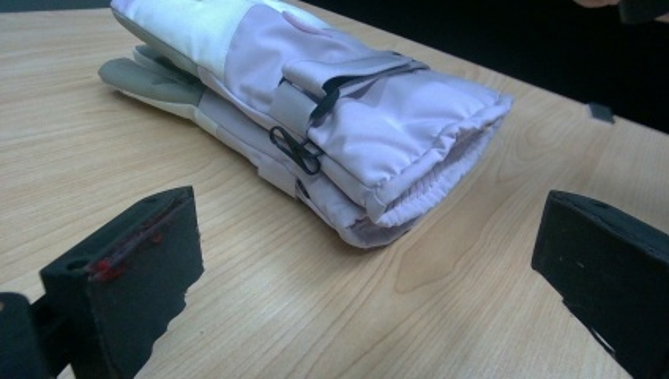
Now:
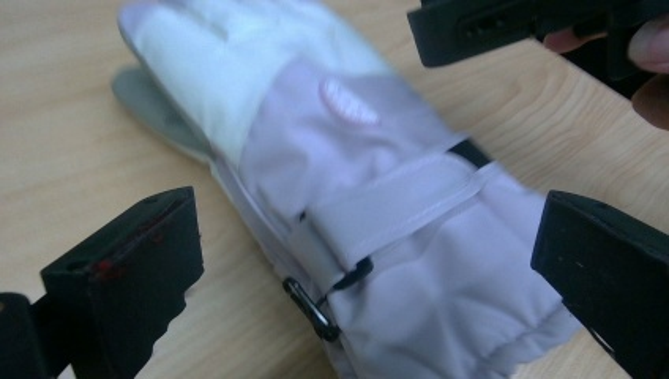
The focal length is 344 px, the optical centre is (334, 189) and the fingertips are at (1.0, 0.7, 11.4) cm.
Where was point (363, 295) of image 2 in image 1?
[335, 120]
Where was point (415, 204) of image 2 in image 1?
[367, 64]
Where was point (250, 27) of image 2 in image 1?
out of view
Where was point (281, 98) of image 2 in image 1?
[255, 21]
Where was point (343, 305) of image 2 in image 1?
[322, 132]
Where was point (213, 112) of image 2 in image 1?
[200, 40]
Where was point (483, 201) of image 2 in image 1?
[416, 74]
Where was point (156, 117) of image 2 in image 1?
[144, 82]
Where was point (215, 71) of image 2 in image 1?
[199, 15]
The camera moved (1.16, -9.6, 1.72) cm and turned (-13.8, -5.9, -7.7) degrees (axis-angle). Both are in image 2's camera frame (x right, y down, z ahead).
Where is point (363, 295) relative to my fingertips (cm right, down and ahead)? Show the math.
Same point in image 1: (335, 120)
Lens distortion: small
Corrected for the turn = (335, 120) rotated by (13.8, 5.9, 7.7) degrees = (388, 30)
Parallax in y = 30 - 295 = -265 px
Pixels from centre = 30 - 189 = -159 px
Depth = (focal length * move down - pixels from centre * move ahead) / parallax = (344 * (-9.6) - (-159) * 1.72) / (-265) = (-3302.4 - (-273.48)) / (-265) = -3028.92 / (-265) = 11.4 cm
Right of the camera = (x - centre x) * depth / focal length = (363 - 334) * 11.4 / 344 = 1.0 cm
Down from the camera = (y - centre y) * depth / focal length = (295 - 189) * 11.4 / 344 = 3.5 cm
From the fingertips = (right, down, depth) - fingertips = (1.0, 3.5, 11.4) - (1.0, 0.7, 11.4) = (0.0, 2.8, 0.0) cm
Between the fingers? no
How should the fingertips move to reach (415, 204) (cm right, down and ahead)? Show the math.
Same point in image 1: (367, 64)
Lens distortion: small
Corrected for the turn = (367, 64) rotated by (13.8, 5.9, 7.7) degrees = (435, -35)
Parallax in y = -35 - 204 = -239 px
Pixels from centre = -35 - 189 = -224 px
Depth = (focal length * move down - pixels from centre * move ahead) / parallax = (344 * (-9.6) - (-224) * 1.72) / (-239) = (-3302.4 - (-385.28)) / (-239) = -2917.12 / (-239) = 12.2 cm
Right of the camera = (x - centre x) * depth / focal length = (415 - 334) * 12.2 / 344 = 2.9 cm
Down from the camera = (y - centre y) * depth / focal length = (204 - 189) * 12.2 / 344 = 0.5 cm
From the fingertips = (right, down, depth) - fingertips = (2.9, 0.5, 12.2) - (1.0, 0.7, 11.4) = (1.9, -0.2, 0.8) cm
Between the fingers? maybe
